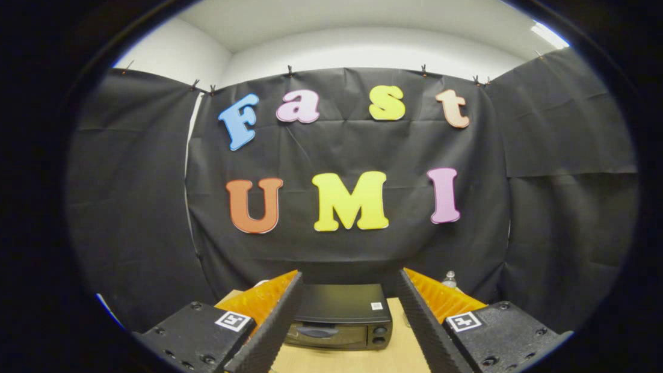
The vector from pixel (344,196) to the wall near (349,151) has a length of 24 cm.
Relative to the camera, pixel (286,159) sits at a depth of 94 cm.
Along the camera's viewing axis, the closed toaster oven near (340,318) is 39 cm out.
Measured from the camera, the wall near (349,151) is 92 cm away.
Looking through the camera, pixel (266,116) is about 97 cm away.
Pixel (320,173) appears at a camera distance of 93 cm.
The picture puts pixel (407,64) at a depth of 94 cm.
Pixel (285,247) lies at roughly 87 cm from the camera.
